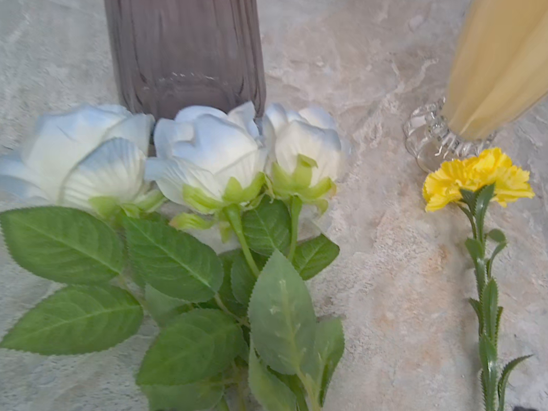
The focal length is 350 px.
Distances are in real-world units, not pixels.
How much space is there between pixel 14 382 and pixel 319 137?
0.198m

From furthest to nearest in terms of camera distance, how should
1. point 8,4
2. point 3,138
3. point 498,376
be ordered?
point 8,4 → point 3,138 → point 498,376

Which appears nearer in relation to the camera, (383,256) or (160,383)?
(160,383)

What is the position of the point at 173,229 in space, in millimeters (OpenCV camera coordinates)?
(-56, 14, 223)

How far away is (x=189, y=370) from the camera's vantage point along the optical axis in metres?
0.180

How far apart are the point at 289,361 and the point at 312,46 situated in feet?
0.948

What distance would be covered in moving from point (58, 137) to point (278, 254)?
0.122 m

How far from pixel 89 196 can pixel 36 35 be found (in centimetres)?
19.3

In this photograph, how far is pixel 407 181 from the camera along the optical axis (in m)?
0.280

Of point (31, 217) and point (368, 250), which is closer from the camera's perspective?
point (31, 217)

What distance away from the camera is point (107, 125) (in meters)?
0.209

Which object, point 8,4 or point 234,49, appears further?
point 8,4

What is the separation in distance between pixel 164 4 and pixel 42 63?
15.9 cm

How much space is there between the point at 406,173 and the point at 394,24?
208 millimetres

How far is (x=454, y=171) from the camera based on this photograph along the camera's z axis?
23.1 cm

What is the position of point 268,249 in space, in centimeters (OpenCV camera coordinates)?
(-0.1, 2.7, 22.5)

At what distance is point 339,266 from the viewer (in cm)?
23.8

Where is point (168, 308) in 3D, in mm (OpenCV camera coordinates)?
(-55, 53, 207)

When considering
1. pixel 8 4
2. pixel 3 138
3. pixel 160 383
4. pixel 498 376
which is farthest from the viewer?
pixel 8 4

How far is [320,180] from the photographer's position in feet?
0.750

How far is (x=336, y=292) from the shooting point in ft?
0.750

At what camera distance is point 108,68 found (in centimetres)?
32.0

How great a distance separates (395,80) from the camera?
0.345 m
